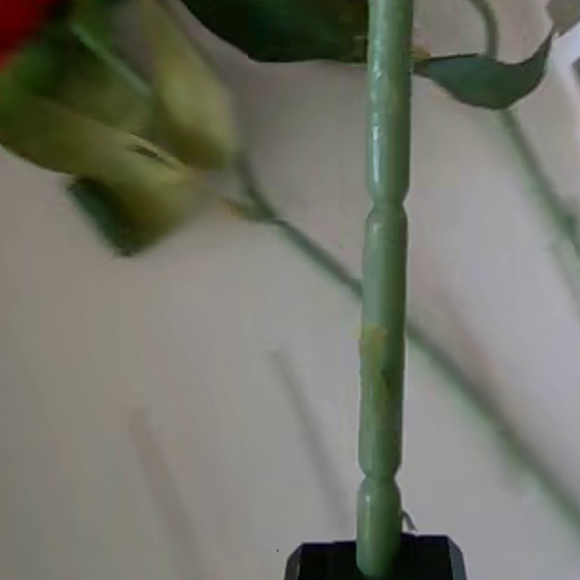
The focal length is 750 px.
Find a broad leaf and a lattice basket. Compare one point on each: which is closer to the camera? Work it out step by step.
Broad leaf: at (469, 80), depth ≈ 24.5 cm
Lattice basket: at (105, 510), depth ≈ 22.2 cm
Compare the depths: 22.2 < 24.5
Closer: lattice basket
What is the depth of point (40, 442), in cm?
22.2
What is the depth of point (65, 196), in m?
0.24
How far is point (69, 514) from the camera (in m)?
0.22
